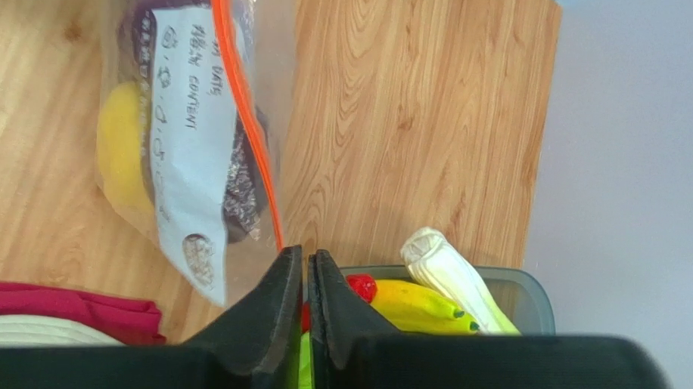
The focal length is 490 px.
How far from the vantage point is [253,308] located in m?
0.095

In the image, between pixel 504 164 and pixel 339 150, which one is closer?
pixel 339 150

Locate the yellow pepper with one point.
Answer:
(119, 158)

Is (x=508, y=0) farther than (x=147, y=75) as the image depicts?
Yes

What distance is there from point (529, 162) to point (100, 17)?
559 millimetres

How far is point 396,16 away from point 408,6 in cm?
2.5

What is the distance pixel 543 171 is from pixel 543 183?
20 mm

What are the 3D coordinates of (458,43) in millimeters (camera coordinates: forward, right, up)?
(630, 139, 190)

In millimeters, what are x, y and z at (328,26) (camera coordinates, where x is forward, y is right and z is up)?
(521, -20, 179)

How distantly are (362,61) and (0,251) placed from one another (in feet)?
1.282

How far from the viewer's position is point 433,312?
38.7cm

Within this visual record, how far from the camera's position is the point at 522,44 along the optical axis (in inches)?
27.68

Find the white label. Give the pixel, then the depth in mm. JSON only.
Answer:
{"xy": [189, 137], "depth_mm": 209}

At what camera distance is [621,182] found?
60.5cm

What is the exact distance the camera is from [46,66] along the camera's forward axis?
0.366 metres

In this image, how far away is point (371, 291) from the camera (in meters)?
0.391

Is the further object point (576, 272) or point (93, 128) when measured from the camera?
point (576, 272)

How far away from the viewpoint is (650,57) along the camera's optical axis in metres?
0.628

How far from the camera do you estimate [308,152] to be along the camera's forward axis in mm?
497
